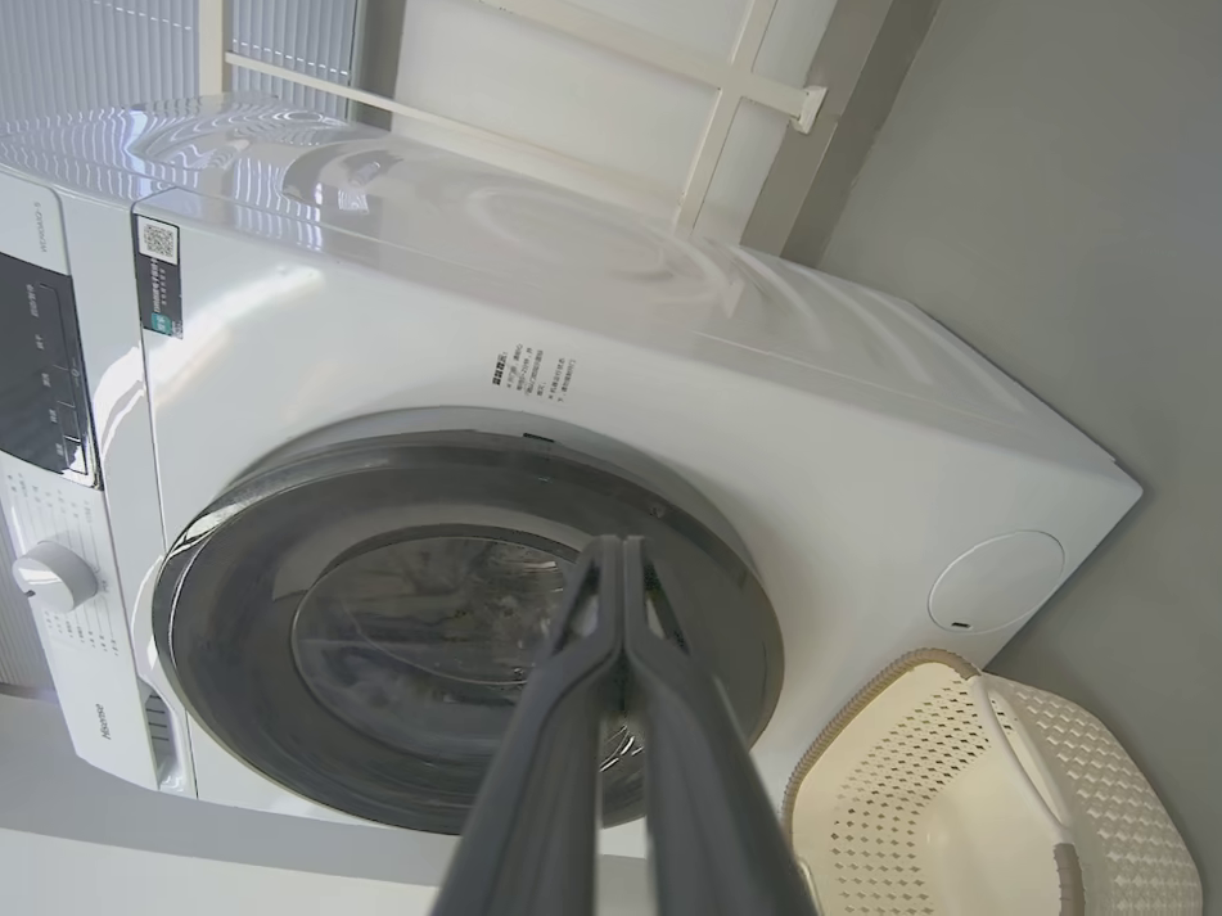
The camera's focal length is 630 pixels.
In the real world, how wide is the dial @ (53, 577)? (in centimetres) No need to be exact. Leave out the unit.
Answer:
5
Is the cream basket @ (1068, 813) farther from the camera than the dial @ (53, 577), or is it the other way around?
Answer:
dial
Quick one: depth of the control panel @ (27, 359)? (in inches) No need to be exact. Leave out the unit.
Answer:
14
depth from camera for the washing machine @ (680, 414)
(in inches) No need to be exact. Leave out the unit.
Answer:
15
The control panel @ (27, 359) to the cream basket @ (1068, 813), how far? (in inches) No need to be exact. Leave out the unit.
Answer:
25
